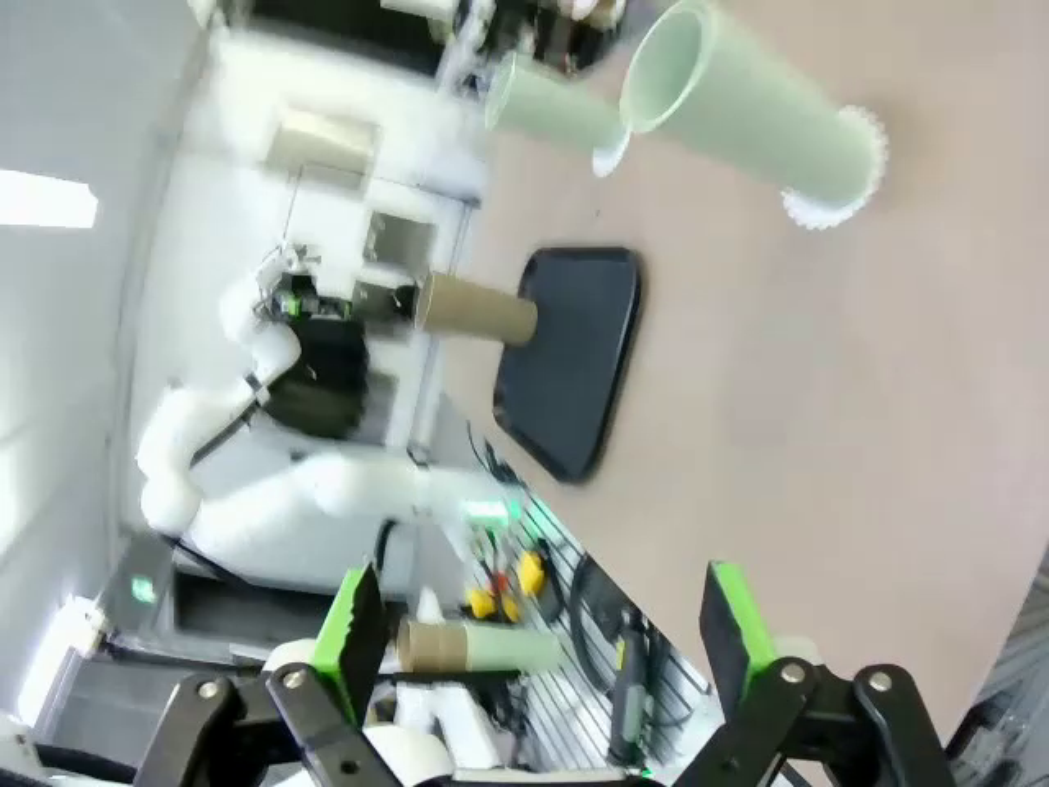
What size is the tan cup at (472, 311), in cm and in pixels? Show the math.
Real size: about 17.0 cm
Endpoints: (418, 298), (534, 327)
Size in pixels = sqrt((534 - 418)^2 + (327 - 298)^2) = 120 px
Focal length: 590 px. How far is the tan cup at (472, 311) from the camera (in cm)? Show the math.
Distance = focal length * real size / size in pixels = 590 * 17.0 / 120 = 83.6 cm
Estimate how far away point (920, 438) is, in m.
0.282
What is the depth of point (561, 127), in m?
0.637
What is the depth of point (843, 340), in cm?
34.5
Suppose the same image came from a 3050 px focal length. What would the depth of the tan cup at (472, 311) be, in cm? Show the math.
Distance = focal length * real size / size in pixels = 3050 * 17.0 / 120 = 432.1 cm
